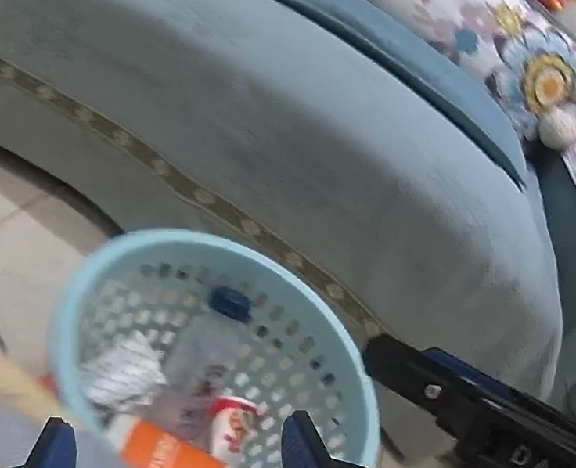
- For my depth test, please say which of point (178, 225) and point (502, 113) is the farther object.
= point (502, 113)
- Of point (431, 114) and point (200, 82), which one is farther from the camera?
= point (431, 114)
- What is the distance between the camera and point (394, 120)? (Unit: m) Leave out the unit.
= 0.710
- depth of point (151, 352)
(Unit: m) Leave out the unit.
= 0.444
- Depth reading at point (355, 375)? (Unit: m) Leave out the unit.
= 0.411
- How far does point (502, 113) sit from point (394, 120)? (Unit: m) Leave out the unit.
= 0.428
